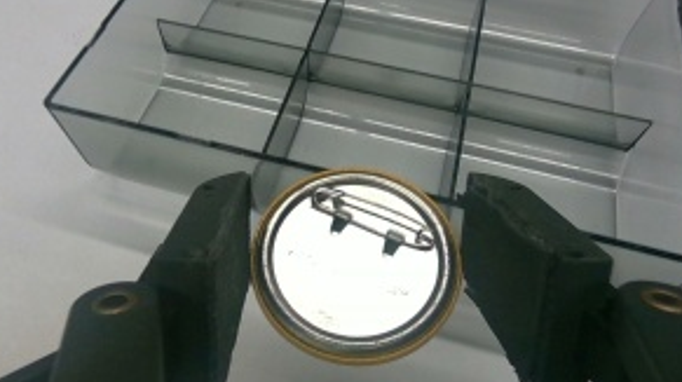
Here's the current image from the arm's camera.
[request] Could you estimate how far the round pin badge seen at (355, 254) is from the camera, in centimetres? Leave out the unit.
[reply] 9.2
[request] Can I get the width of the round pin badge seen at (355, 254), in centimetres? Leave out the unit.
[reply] 3.7
